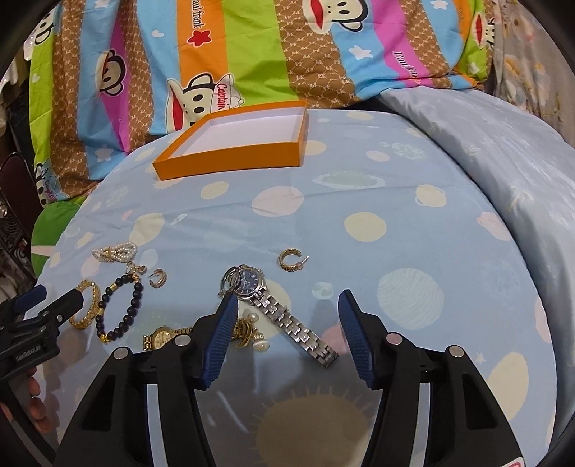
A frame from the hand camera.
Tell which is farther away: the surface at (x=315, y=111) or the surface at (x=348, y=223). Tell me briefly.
The surface at (x=315, y=111) is the farther one.
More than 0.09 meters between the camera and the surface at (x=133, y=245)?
yes
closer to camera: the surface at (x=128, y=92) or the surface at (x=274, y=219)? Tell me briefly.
the surface at (x=274, y=219)
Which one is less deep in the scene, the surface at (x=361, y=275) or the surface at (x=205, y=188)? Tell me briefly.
The surface at (x=361, y=275), I think.
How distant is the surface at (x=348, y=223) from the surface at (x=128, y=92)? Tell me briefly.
Straight line: 0.769 meters.
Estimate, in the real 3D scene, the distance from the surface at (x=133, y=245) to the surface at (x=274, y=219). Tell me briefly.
approx 0.154 meters
